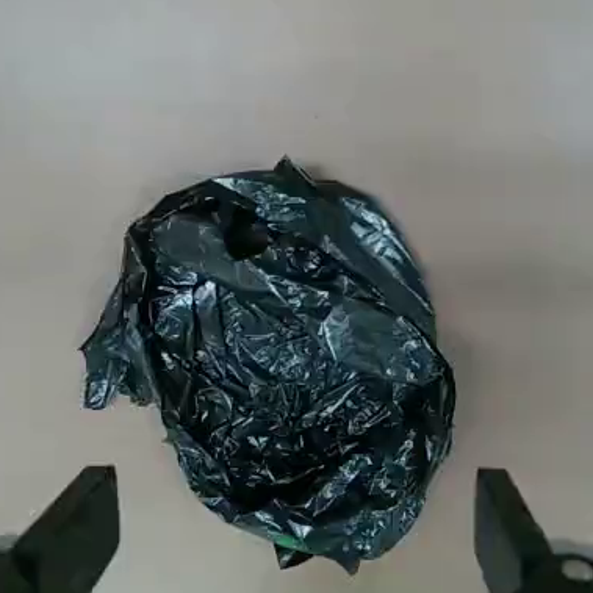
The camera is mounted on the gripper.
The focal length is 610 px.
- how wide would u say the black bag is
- My estimate is 37.1 centimetres.
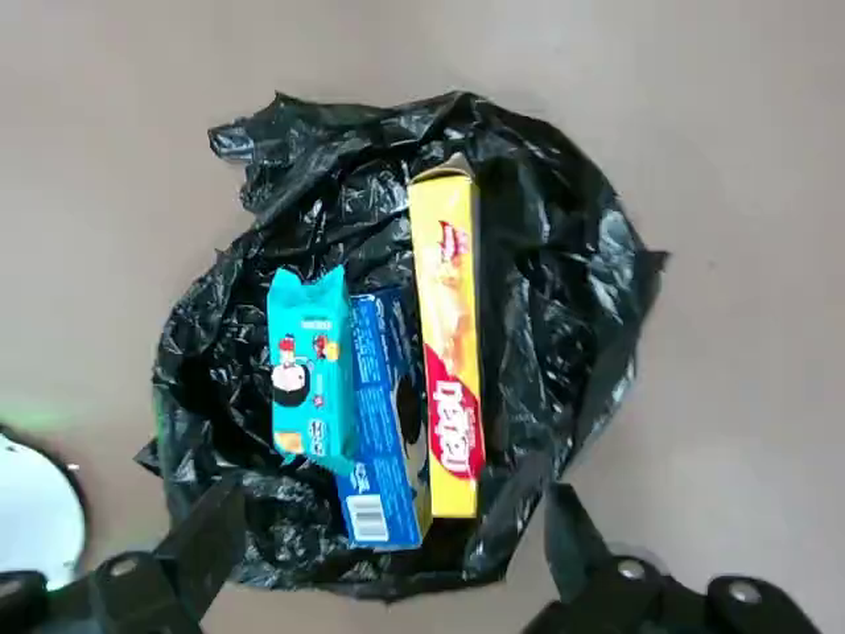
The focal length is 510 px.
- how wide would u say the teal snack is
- My estimate is 4.9 centimetres.
